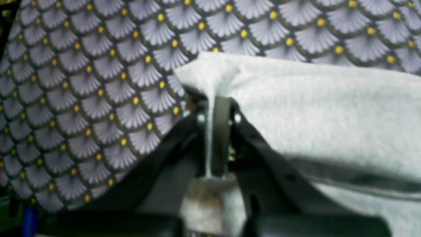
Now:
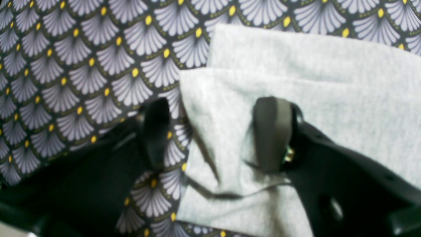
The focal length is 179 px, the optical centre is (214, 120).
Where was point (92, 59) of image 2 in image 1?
[101, 90]
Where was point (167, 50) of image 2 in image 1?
[162, 82]
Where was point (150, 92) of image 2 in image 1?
[149, 117]
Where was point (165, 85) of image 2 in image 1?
[161, 110]
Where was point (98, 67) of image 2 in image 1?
[105, 96]
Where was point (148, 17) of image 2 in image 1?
[148, 56]
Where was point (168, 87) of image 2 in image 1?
[164, 112]
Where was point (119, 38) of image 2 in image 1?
[123, 73]
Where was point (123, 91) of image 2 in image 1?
[126, 116]
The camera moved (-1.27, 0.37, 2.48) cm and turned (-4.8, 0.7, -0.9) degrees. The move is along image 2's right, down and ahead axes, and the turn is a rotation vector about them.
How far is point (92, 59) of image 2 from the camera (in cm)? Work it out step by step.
Match in image 1: (101, 90)
Lens distortion: small
With the camera's turn undone = (101, 90) rotated by (4.8, -0.7, 0.9) degrees = (96, 72)
Disparity in y = 72 − 59 = 13 px
Pixels from centre = 72 − 120 = -48 px
Depth = (focal length × move down − pixels from centre × move ahead) / disparity = (179 × 0.37 − (-48) × 2.48) / 13 = (66.23 − (-119.04)) / 13 = 185.27 / 13 = 14.3 cm
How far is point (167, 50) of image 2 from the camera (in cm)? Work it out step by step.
Match in image 1: (162, 82)
Lens distortion: small
With the camera's turn undone = (162, 82) rotated by (4.8, -0.7, 0.9) degrees = (159, 65)
Disparity in y = 65 − 50 = 15 px
Pixels from centre = 65 − 120 = -55 px
Depth = (focal length × move down − pixels from centre × move ahead) / disparity = (179 × 0.37 − (-55) × 2.48) / 15 = (66.23 − (-136.4)) / 15 = 202.63 / 15 = 13.5 cm
